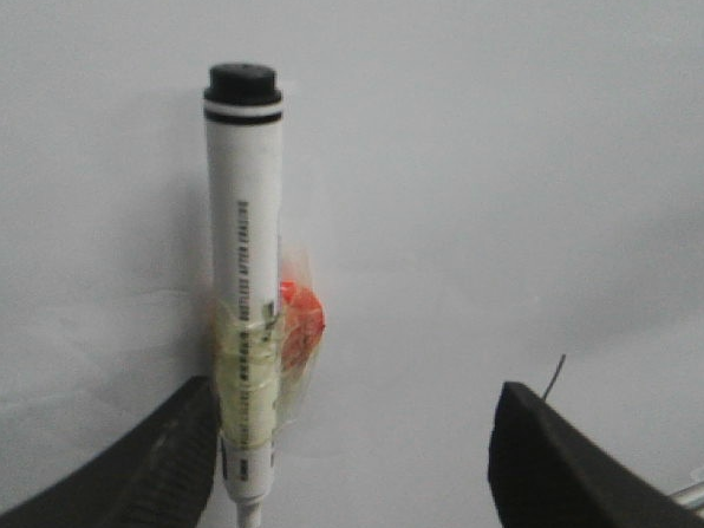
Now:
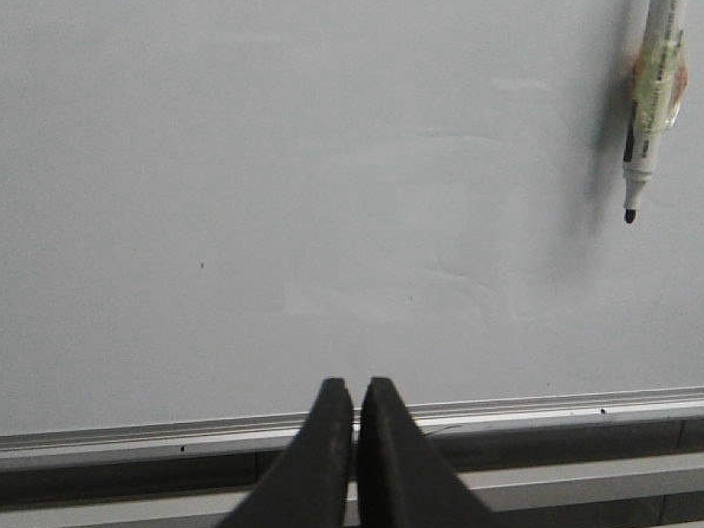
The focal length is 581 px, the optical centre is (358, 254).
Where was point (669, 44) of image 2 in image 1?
[250, 327]
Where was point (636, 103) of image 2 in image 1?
[219, 399]
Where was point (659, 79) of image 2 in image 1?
[245, 379]
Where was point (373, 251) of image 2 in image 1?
out of view
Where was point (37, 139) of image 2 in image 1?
out of view
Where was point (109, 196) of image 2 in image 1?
out of view
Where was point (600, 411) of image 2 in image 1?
out of view
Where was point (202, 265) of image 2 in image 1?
out of view
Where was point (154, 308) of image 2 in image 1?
out of view
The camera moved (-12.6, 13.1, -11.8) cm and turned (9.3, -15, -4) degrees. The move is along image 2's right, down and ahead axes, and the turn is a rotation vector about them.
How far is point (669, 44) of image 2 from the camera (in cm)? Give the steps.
Match in image 1: (250, 327)
Lens distortion: small
Corrected for the turn = (250, 327) rotated by (-9.3, 15, 4) degrees = (394, 422)
Shift in y = 422 - 44 = 378 px
Pixels from centre = 422 - 254 = 168 px
Depth = (focal length * move down - pixels from centre * move ahead) / shift = (581 * 13.1 - 168 * (-11.8)) / 378 = (7611.1 - (-1982.4)) / 378 = 9593.5 / 378 = 25.4 cm
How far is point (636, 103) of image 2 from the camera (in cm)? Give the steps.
Match in image 1: (219, 399)
Lens distortion: small
Corrected for the turn = (219, 399) rotated by (-9.3, 15, 4) degrees = (357, 493)
Shift in y = 493 - 103 = 390 px
Pixels from centre = 493 - 254 = 239 px
Depth = (focal length * move down - pixels from centre * move ahead) / shift = (581 * 13.1 - 239 * (-11.8)) / 390 = (7611.1 - (-2820.2)) / 390 = 10431.3 / 390 = 26.7 cm
